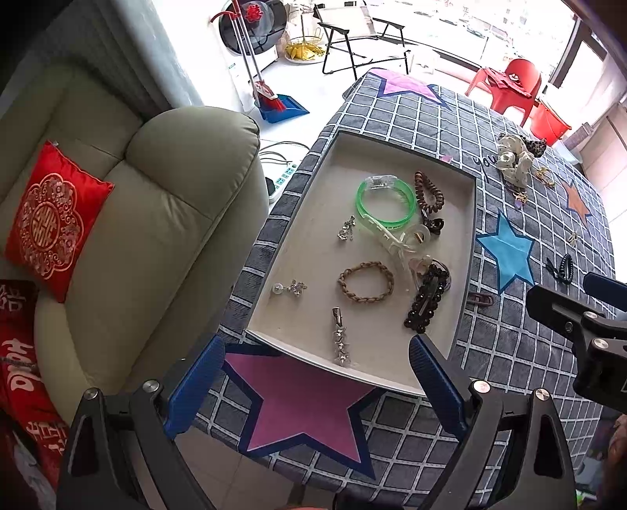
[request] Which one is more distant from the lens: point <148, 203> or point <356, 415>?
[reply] point <148, 203>
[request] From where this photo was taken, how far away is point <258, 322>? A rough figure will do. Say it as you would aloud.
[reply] twenty-six centimetres
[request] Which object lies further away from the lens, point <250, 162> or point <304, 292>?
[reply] point <250, 162>
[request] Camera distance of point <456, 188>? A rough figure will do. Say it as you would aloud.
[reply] thirty centimetres
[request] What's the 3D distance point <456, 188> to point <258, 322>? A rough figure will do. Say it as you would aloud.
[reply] thirty-two centimetres
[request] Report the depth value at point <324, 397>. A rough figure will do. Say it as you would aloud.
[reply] twenty-four centimetres
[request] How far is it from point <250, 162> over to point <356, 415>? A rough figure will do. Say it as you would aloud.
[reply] fifty centimetres
